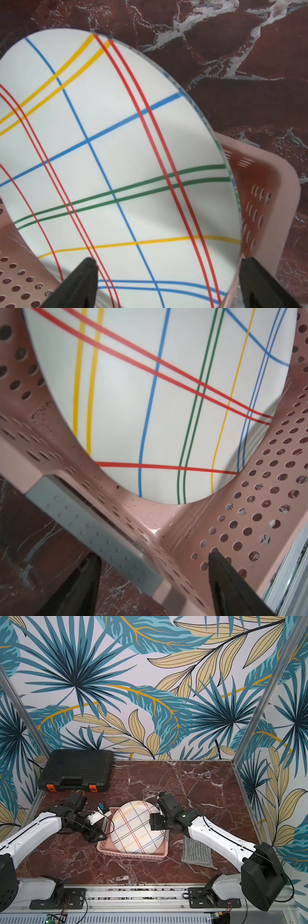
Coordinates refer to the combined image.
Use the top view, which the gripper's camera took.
How should I move, left or right, to get my gripper in line with the plate located at (110,165)? left
Determine the axial distance between the fingertips and the plate located at (110,165). Use cm. Roughly is fine. Just the number. 5
Does pointing the jaws straight at the plate located at (110,165) require an upward or a downward shift in the gripper camera image? up
